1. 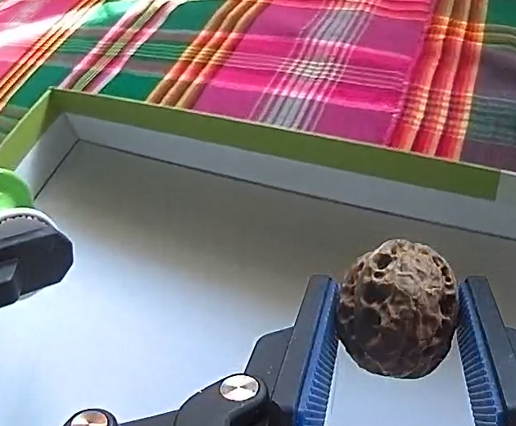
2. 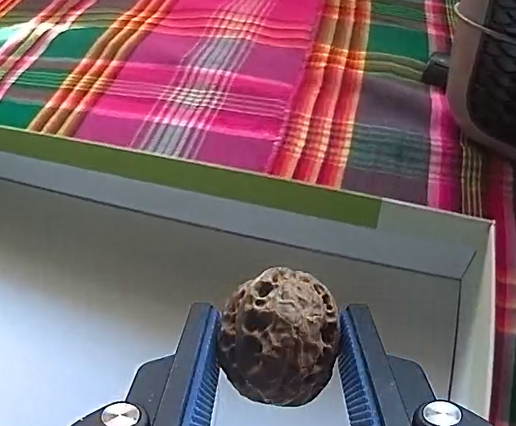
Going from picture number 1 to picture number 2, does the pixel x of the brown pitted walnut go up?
no

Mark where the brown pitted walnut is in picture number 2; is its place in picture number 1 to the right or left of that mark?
right

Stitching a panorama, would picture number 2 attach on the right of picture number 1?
yes

